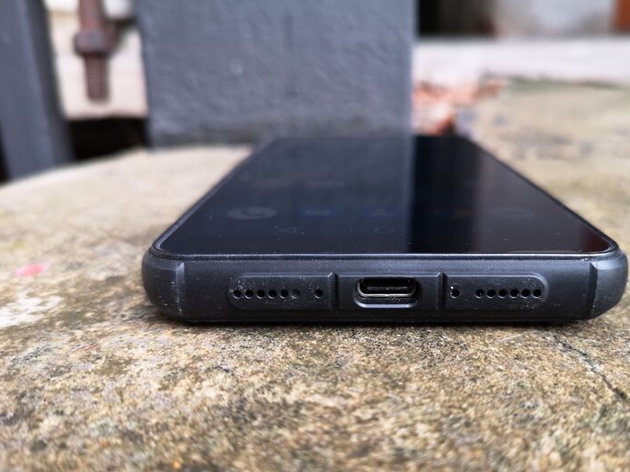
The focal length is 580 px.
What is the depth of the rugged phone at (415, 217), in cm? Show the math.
Opposite edges: (145, 254), (625, 254)
Actual size across the view: about 13.2 cm
Size in pixels = 625 - 145 = 480 px
Distance from the camera = focal length * actual size / size in pixels = 580 * 13.2 / 480 = 15.9 cm
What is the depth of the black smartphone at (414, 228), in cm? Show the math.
Opposite edges: (142, 257), (627, 257)
Actual size across the view: about 13.3 cm
Size in pixels = 627 - 142 = 485 px
Distance from the camera = focal length * actual size / size in pixels = 580 * 13.3 / 485 = 15.9 cm
